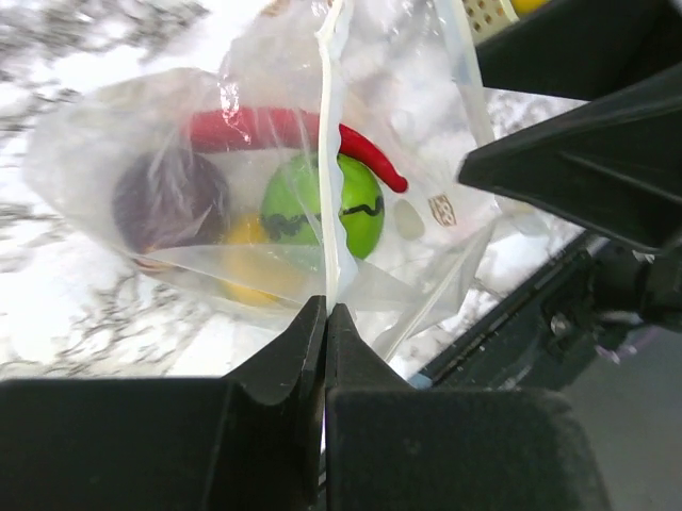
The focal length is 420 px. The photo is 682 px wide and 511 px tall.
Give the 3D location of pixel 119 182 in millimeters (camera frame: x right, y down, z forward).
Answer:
(-165, -58, 305)

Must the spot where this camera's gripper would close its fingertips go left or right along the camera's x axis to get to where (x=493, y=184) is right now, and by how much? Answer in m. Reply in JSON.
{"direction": "right", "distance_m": 0.064}

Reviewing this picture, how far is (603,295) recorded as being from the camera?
501mm

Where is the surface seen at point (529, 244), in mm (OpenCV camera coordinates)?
(218, -19, 488)

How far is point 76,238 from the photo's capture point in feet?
0.98

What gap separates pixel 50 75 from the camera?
0.29m

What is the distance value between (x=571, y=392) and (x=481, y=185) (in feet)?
1.53

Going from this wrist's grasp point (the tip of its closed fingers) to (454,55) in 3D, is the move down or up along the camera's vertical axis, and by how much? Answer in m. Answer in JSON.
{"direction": "up", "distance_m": 0.121}

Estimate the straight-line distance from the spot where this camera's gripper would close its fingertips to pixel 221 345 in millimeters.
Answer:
221

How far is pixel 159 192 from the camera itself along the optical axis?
31.2cm

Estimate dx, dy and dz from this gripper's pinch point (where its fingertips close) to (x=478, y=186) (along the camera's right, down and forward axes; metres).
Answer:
(0.059, -0.048, 0.014)

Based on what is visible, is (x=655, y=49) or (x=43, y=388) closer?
(x=43, y=388)

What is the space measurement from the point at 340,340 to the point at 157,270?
10.12 inches

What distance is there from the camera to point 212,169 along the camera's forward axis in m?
0.33

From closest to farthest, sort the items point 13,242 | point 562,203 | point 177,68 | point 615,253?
point 562,203 < point 13,242 < point 177,68 < point 615,253

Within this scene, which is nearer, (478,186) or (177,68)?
(478,186)

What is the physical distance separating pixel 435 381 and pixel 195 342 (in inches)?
9.71

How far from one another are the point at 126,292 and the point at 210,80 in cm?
18.0

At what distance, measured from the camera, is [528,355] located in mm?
488

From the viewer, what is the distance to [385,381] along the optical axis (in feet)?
0.26

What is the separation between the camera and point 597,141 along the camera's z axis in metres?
0.14

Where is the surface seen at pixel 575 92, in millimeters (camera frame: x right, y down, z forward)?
(118, -86, 210)

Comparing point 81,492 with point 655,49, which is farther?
point 655,49

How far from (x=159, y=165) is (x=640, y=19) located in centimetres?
30.3

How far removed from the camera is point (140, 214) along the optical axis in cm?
30.6

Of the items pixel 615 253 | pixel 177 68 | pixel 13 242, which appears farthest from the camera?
pixel 615 253

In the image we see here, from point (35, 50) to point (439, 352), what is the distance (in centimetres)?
42.5
